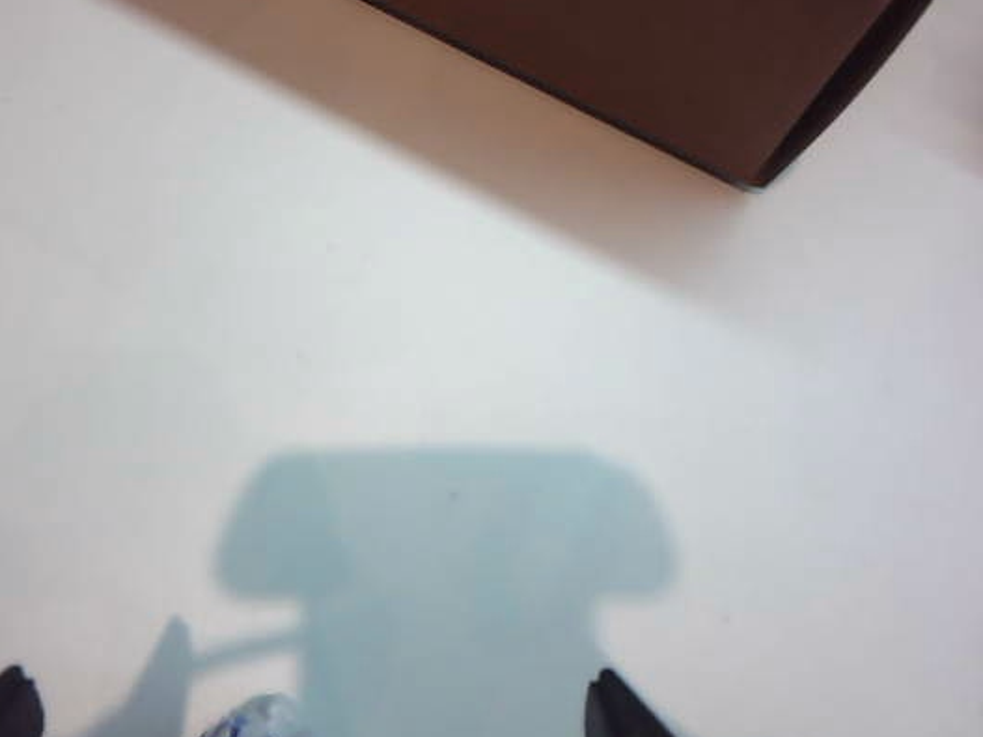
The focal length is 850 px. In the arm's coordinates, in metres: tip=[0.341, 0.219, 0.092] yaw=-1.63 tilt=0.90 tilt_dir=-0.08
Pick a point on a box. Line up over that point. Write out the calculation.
Box: pixel (719, 41)
Where the gripper would land: (338, 691)
Offset right in the picture ~ 0.064 m
Offset up in the picture ~ 0.110 m
Picture right, in the arm's axes = (cos(yaw), sin(yaw)) = (cos(-1.63), sin(-1.63)) = (-0.059, -0.998)
Picture up, in the arm's axes = (-sin(yaw), cos(yaw)) = (0.998, -0.059)
Move = offset right * picture right + offset up * picture up = 0.064 * (-0.059, -0.998) + 0.110 * (0.998, -0.059) = (0.106, -0.070) m
New position = tip + move = (0.341, 0.219) + (0.106, -0.070) = (0.447, 0.149) m
Distance to move = sqrt(0.106**2 + (-0.070)**2) = 0.127 m
Lined up already (within 0.02 m)? 0.127 >= 0.02, so no
